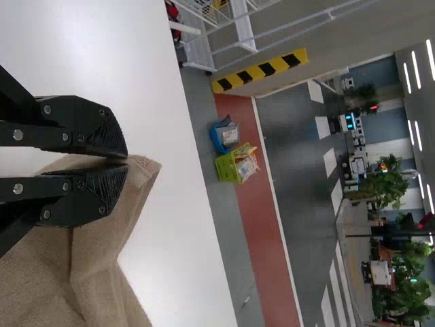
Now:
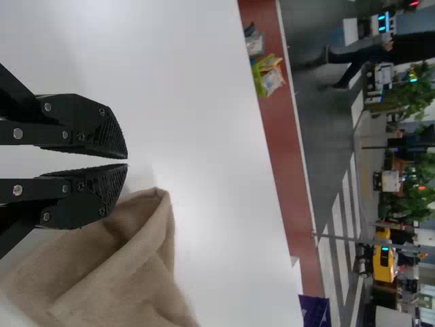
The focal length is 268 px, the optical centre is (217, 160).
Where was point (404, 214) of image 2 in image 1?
[402, 311]
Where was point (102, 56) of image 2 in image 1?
out of view
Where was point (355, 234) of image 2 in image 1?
out of view
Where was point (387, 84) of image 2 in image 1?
[362, 174]
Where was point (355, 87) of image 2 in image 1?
[333, 176]
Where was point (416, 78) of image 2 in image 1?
[386, 169]
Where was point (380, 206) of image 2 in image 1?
[374, 302]
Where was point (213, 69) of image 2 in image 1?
[148, 149]
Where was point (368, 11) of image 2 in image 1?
[336, 112]
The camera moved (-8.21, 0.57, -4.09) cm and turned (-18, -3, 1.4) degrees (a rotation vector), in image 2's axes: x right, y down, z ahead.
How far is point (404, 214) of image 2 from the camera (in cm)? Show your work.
In image 1: (402, 311)
Lens distortion: small
Corrected for the turn = (402, 311) rotated by (18, 3, -1.4) degrees = (403, 213)
Disparity in x = 403 - 404 = -1 px, too small to triangulate
Depth: about 932.3 cm
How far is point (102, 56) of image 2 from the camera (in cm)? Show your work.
In image 1: out of view, so can't triangulate
Depth: about 28.6 cm
